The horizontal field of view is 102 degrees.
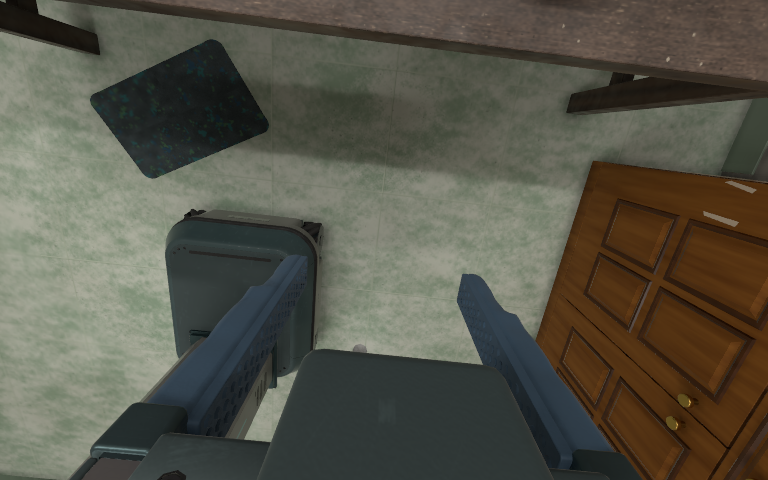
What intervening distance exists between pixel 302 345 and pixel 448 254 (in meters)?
0.627

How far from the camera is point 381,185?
44.42 inches

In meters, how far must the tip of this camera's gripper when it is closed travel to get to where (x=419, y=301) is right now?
1.143

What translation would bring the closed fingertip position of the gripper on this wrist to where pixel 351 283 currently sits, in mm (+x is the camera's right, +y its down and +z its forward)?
(-130, 153, 1088)

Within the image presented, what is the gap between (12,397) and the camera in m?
1.463

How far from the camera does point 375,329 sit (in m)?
1.323

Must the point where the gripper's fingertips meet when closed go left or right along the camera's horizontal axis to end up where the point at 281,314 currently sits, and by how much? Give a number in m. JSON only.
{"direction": "left", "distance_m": 0.041}

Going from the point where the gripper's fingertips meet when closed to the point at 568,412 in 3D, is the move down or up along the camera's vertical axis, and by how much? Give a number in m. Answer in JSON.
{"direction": "down", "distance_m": 0.025}

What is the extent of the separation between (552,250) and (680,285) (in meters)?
0.480

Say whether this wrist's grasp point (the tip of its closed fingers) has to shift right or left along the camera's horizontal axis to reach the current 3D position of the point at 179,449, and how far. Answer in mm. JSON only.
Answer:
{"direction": "left", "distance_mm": 34}

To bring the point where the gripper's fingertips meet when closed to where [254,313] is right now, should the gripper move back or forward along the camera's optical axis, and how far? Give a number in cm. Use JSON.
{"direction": "back", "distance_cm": 5.9}

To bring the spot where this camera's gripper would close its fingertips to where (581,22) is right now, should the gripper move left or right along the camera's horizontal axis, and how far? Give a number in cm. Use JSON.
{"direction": "right", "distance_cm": 18.8}

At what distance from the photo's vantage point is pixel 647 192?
33.48 inches

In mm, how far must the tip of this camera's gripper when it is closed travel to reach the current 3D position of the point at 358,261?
1063

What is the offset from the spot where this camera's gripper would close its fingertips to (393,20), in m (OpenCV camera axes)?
(0.009, -0.231, 0.132)

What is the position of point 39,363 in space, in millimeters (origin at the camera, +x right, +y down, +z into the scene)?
(-1537, 551, 1399)

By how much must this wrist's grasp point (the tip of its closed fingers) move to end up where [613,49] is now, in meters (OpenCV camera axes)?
(0.224, -0.206, 0.138)

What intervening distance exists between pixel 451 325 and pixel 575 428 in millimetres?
1295

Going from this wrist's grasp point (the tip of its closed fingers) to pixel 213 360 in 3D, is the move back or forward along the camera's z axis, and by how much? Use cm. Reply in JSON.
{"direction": "back", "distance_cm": 8.2}

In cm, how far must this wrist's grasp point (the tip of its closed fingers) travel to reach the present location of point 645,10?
36.5
